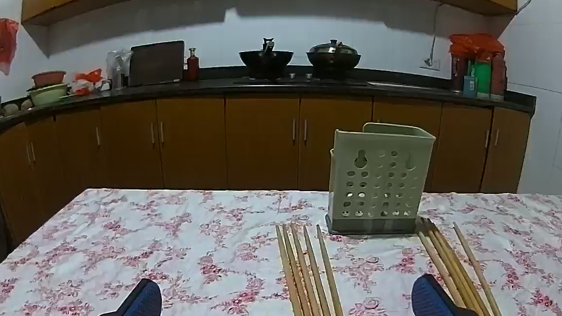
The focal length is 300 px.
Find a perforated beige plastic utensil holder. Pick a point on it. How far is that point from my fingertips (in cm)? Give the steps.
Where the fingertips would meet: pixel (286, 271), depth: about 13.1 cm
Perforated beige plastic utensil holder: pixel (379, 165), depth: about 37.4 cm
Ahead = object depth - fingertip depth = 37.4 - 13.1 = 24.3 cm
Right of the fingertips: about 11.8 cm
Down from the fingertips: about -7.0 cm
Straight-line distance = sqrt(ahead^2 + right^2 + down^2) = sqrt(24.3^2 + 11.8^2 + (-7.0)^2) = 27.9 cm
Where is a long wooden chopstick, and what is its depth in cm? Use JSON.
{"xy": [324, 254], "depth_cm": 36.6}
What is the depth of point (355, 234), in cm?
41.3
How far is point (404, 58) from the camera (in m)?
1.910
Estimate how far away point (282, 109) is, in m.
1.493
